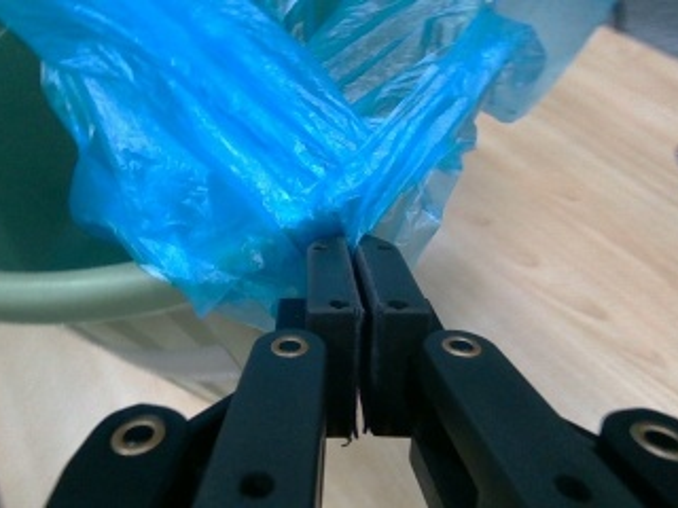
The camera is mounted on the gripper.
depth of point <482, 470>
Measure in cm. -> 5.4 cm
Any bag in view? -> Yes
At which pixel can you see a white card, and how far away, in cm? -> Not in this picture
